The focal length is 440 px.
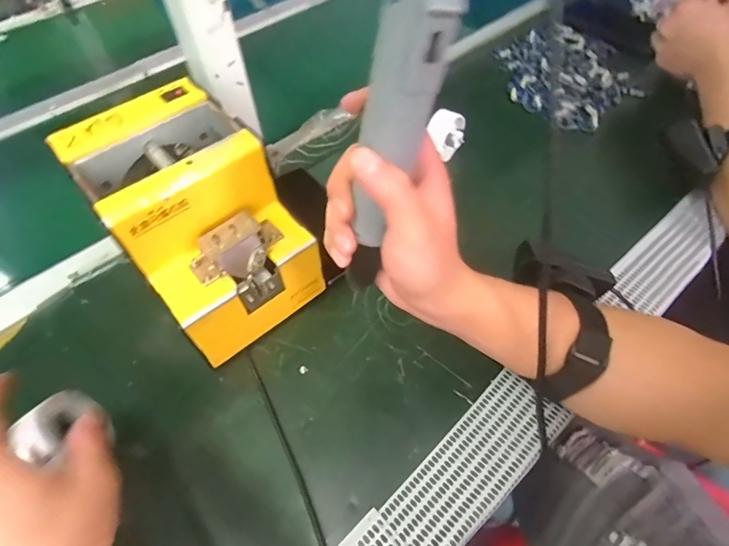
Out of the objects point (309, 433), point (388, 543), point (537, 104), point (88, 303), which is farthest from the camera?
point (537, 104)

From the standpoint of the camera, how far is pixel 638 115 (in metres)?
0.612

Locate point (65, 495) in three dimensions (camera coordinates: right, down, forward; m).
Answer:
(-0.145, 0.108, 0.213)

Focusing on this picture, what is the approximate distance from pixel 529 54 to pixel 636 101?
164 millimetres

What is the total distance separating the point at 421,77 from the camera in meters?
0.199

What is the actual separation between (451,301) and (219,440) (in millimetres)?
211

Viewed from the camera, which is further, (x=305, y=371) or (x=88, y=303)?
(x=88, y=303)

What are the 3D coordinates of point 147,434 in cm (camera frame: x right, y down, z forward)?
(-16.8, 12.5, 34.1)

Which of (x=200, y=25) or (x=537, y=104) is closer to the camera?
(x=200, y=25)

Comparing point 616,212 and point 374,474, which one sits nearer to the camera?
point 374,474

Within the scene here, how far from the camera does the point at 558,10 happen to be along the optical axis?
70.8 cm

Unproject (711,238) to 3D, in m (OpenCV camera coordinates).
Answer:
(0.345, -0.035, 0.439)

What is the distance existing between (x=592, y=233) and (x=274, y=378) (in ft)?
1.806

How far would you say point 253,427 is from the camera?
1.135ft

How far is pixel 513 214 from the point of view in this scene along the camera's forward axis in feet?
2.435

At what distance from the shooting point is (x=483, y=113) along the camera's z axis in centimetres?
63.8

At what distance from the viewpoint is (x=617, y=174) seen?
60.2cm

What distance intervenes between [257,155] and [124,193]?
3.84 inches

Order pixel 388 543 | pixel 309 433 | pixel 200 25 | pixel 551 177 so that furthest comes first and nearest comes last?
pixel 551 177
pixel 200 25
pixel 309 433
pixel 388 543

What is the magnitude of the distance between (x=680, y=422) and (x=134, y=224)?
1.315 feet

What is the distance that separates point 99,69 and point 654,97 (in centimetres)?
109.3

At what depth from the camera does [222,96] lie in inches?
17.02

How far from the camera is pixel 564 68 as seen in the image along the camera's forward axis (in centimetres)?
62.2
